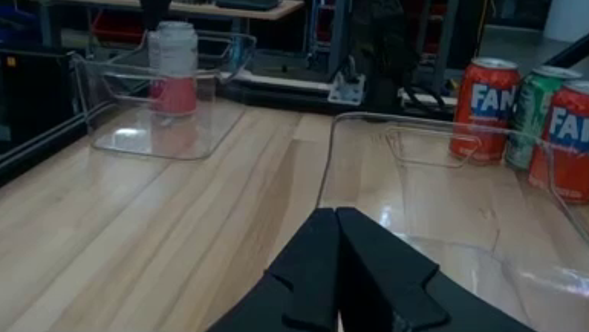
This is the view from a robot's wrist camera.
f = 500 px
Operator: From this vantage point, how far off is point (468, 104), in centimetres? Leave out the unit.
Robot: 59.9
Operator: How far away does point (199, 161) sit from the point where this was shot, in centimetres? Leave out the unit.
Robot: 57.1
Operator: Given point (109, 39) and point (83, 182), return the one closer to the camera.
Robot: point (83, 182)
